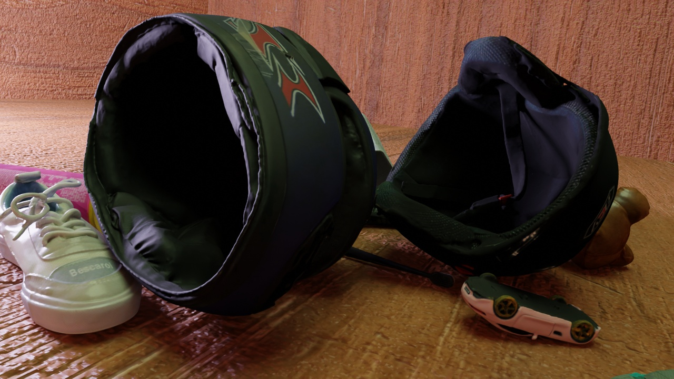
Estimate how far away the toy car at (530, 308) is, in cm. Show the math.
Opposite edges: (460, 289), (596, 336)
Actual size ~ 12.7 cm
Apparent size = sqrt((596 - 460)**2 + (336 - 289)**2) = 144 px
Focal length ~ 480 px
Distance = focal length * actual size / apparent size = 480 * 12.7 / 144 = 42.3 cm
